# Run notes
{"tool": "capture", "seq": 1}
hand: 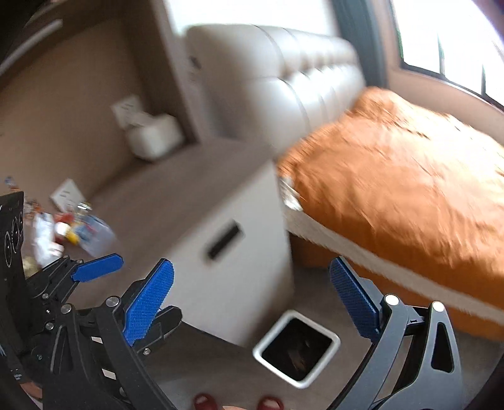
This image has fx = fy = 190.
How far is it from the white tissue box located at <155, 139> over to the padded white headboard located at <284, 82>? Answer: Looks like 527 mm.
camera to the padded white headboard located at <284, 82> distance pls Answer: Roughly 624 mm from the viewpoint.
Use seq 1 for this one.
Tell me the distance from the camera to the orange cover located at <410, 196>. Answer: The orange cover located at <410, 196> sits about 493 mm away.
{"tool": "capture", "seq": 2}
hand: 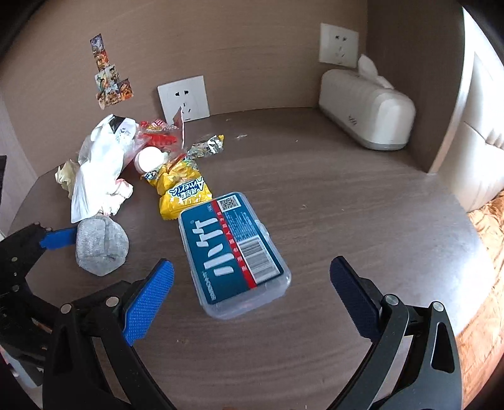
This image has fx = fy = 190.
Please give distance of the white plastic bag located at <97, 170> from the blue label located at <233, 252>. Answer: Somewhere around 150 mm.
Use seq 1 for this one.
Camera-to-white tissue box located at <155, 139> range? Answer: Roughly 395 mm from the viewpoint.
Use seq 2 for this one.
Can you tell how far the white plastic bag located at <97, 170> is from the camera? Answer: 138 mm, roughly.
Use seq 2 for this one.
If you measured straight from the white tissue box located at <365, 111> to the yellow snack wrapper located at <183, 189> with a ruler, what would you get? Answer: Roughly 251 mm in a straight line.
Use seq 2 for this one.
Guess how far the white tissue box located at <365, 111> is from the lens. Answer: I'd say 207 mm.
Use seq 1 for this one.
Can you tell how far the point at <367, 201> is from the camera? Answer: 526 mm, roughly.
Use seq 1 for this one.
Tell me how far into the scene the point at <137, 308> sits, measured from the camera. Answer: It's 64 mm away.
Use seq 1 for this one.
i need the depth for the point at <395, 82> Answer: I'd estimate 1231 mm.
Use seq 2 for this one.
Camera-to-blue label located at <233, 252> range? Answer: Looks like 116 mm.
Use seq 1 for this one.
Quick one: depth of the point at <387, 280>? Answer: It's roughly 501 mm from the lens.
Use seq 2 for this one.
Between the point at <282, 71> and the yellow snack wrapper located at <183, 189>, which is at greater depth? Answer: The point at <282, 71> lies farther out.
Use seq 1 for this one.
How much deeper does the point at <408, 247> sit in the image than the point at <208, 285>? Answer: The point at <408, 247> is farther by 82 mm.
